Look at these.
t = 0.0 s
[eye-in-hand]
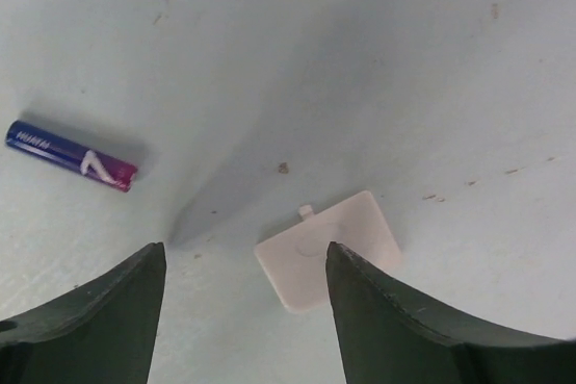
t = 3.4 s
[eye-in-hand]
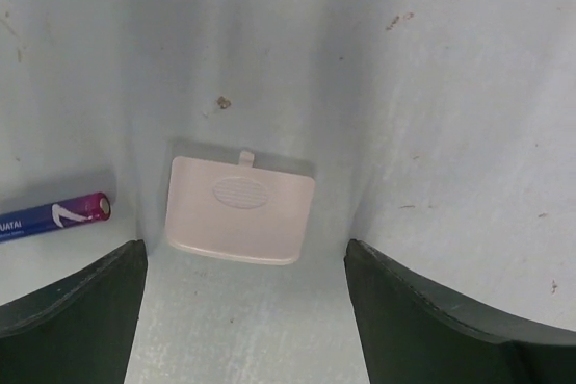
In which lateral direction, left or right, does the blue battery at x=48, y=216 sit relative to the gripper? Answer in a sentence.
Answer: Compared with the jaws, the blue battery at x=48, y=216 is off to the left.
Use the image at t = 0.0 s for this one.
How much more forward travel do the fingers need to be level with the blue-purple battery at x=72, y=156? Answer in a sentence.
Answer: The approach depth from the fingertips to the blue-purple battery at x=72, y=156 is about 18 mm.
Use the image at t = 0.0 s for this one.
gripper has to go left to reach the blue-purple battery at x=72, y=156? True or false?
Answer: True.
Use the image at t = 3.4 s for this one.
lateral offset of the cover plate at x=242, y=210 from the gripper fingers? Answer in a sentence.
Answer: I need to move sideways to line up with the cover plate at x=242, y=210, and the move is 1 mm to the left.
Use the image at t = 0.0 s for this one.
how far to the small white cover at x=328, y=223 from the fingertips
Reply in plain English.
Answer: Straight-line range from the fingertips to the small white cover at x=328, y=223: 34 mm.
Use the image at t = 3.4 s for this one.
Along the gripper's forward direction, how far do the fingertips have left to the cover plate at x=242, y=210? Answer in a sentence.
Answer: Along the gripper's pointing direction, the cover plate at x=242, y=210 lies ahead of the fingertips by 9 mm.
